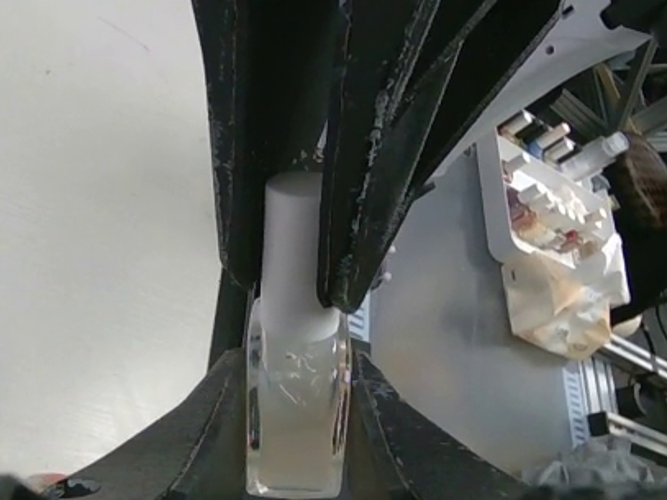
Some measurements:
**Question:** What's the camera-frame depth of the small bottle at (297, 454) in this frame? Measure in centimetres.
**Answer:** 12.5 cm

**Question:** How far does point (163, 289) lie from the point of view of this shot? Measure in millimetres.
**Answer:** 505 mm

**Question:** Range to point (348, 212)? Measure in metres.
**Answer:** 0.110 m

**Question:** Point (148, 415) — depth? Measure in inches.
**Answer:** 17.8 in

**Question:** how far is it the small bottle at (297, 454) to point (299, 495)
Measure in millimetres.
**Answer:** 12 mm

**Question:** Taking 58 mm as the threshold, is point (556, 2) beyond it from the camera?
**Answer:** yes

